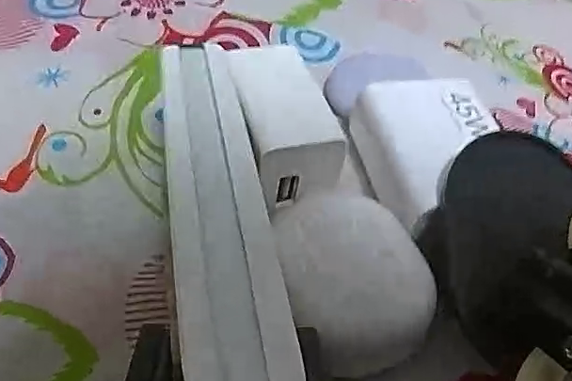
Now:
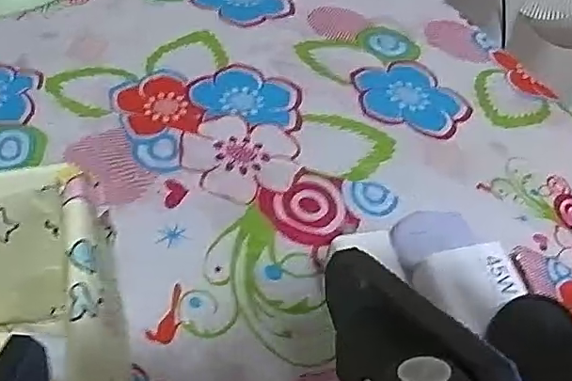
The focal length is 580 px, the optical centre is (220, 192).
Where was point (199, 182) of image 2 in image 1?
[96, 27]
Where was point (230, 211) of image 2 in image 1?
[126, 53]
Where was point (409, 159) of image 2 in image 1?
[359, 11]
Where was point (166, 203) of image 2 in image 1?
[52, 46]
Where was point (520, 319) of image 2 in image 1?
[498, 157]
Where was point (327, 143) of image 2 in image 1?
out of view
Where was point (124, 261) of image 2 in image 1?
out of view
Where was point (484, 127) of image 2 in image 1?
out of view
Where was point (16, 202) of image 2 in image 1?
out of view
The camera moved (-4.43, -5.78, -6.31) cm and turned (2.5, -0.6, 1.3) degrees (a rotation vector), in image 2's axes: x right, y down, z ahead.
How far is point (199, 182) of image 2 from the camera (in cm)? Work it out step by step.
Same point in image 1: (96, 27)
Lens distortion: too large to triangulate
Depth by eye ≈ 32.0 cm
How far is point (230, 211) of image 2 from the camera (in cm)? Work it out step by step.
Same point in image 1: (126, 53)
Lens distortion: small
Corrected for the turn = (126, 53) rotated by (-2.5, 0.6, -1.3) degrees = (130, 82)
Parallax in y = 82 - 211 = -129 px
Pixels from centre = 82 - 192 = -110 px
Depth = (focal length · move down - pixels from centre · move ahead) / parallax = (580 · (-5.78) - (-110) · (-6.31)) / (-129) = (-3352.4 - 694.1) / (-129) = -4046.5 / (-129) = 31.4 cm
